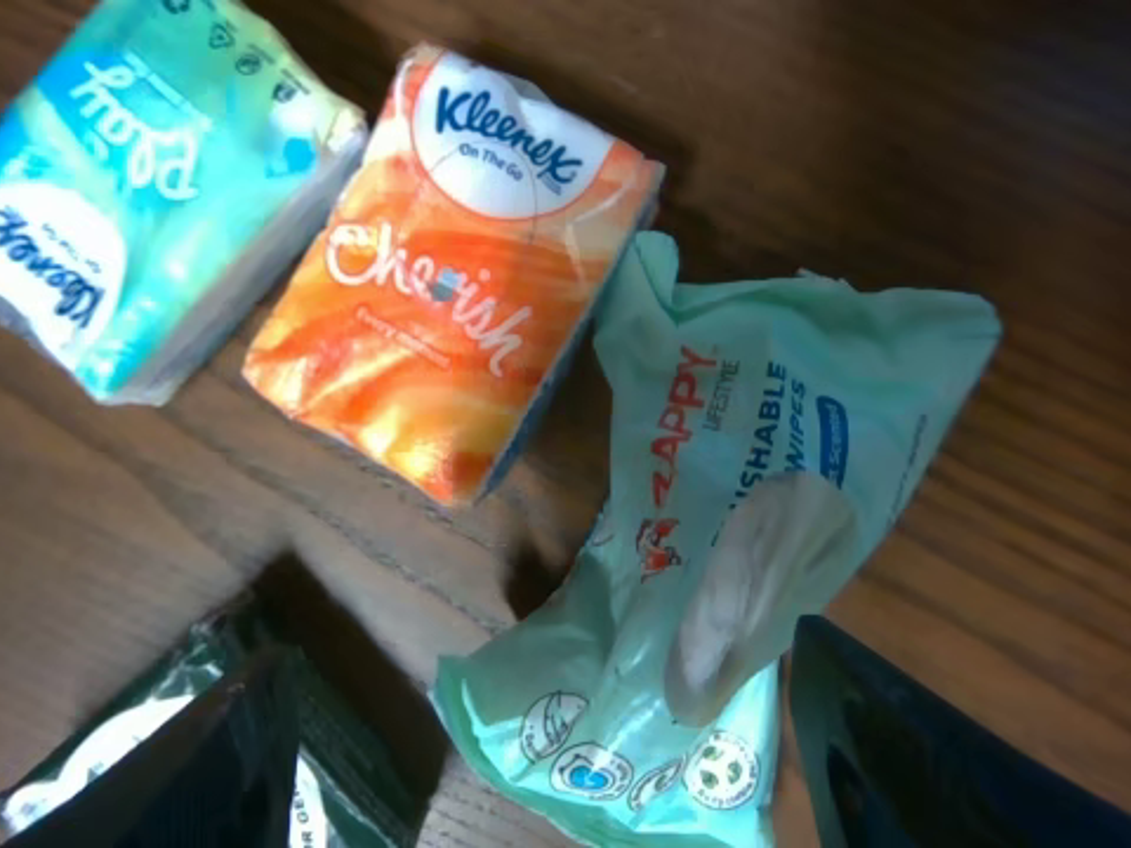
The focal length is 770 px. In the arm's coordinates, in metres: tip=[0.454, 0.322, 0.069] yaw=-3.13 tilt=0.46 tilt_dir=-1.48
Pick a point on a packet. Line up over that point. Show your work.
Packet: at (128, 213)
Going straight down, the gripper lands at: (530, 616)
Offset right in the image ~ -0.074 m
Offset up in the image ~ 0.073 m
Image right, in the arm's axes = (cos(yaw), sin(yaw)) = (cos(-3.13), sin(-3.13)) = (-1.000, -0.012)
Image up, in the arm's axes = (-sin(yaw), cos(yaw)) = (0.012, -1.000)
Move = offset right * image right + offset up * image up = -0.074 * (-1.000, -0.012) + 0.073 * (0.012, -1.000) = (0.075, -0.072) m
New position = tip + move = (0.454, 0.322) + (0.075, -0.072) = (0.529, 0.250) m
Length of the move = sqrt(0.075**2 + (-0.072)**2) = 0.104 m
Lined up before moving (within 0.02 m)? 0.104 >= 0.02, so no
